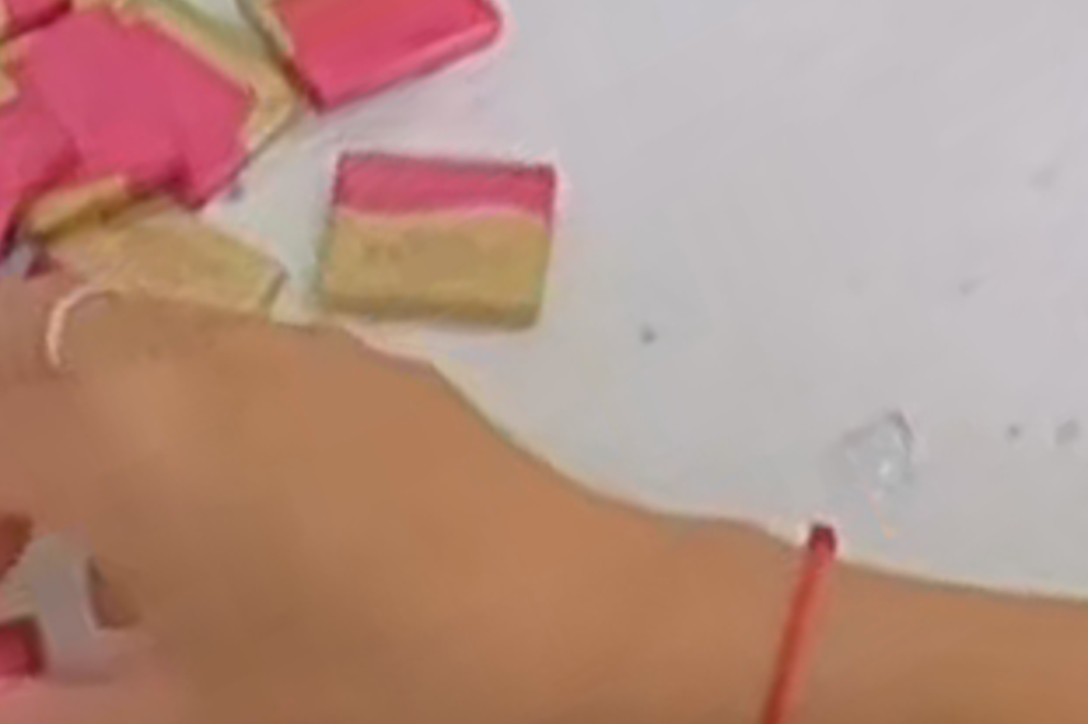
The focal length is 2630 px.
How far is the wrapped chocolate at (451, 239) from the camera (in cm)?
46.4
